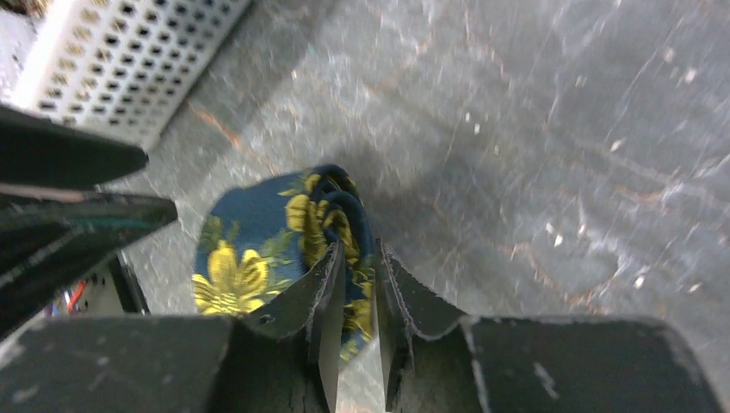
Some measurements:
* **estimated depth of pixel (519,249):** 16.3 cm
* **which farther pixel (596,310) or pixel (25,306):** pixel (596,310)
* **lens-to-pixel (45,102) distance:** 19.9 cm
